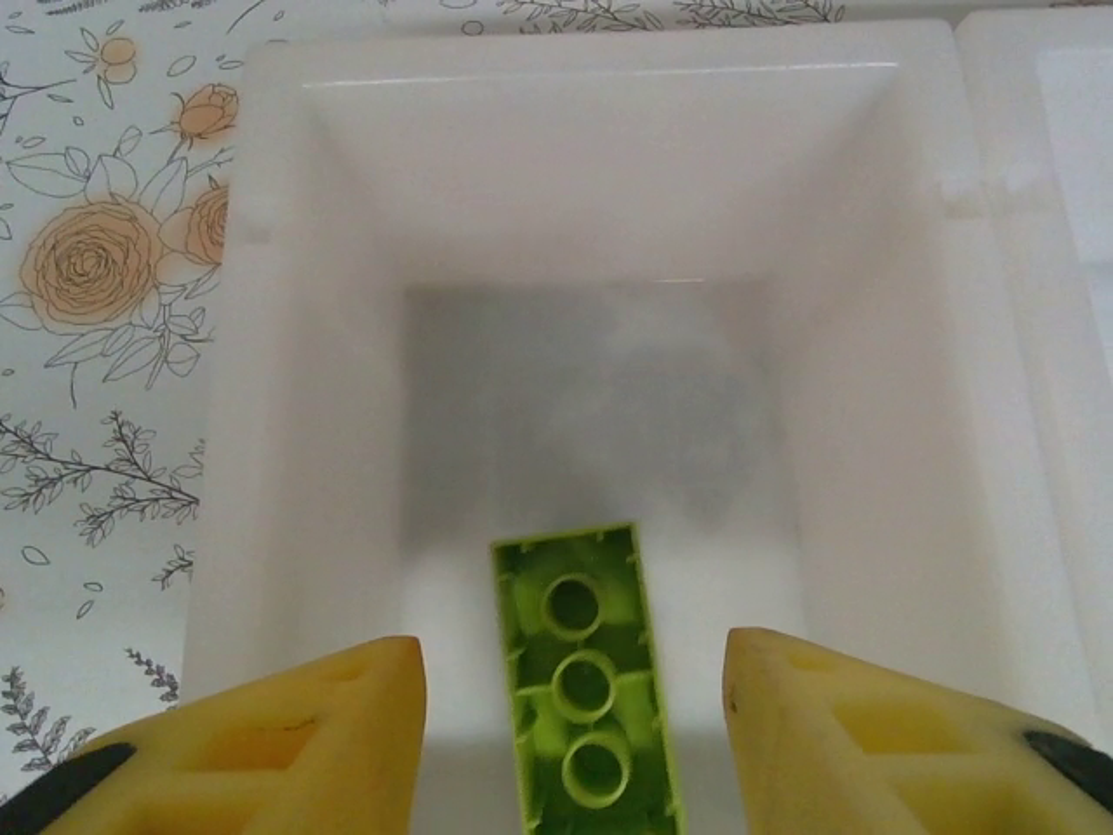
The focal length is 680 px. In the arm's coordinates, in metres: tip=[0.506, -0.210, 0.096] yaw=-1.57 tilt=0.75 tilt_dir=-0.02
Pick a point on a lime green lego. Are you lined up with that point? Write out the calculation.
Lime green lego: at (597, 773)
Going straight down, the gripper lands at: (570, 653)
Error right in the picture ≈ 0.006 m
Error up in the picture ≈ -0.023 m
Picture right, in the arm's axes = (cos(yaw), sin(yaw)) = (cos(-1.57), sin(-1.57)) = (0.001, -1.000)
Picture up, in the arm's axes = (-sin(yaw), cos(yaw)) = (1.000, 0.001)
Move = error right × picture right + error up × picture up = 0.006 × (0.001, -1.000) + (-0.023) × (1.000, 0.001) = (-0.023, -0.006) m
Target = tip + move = (0.506, -0.210) + (-0.023, -0.006) = (0.483, -0.216) m
Distance to move = √((-0.023)² + (-0.006)²) = 0.024 m
Lined up (within 0.02 m)? 0.024 ≥ 0.02, so no
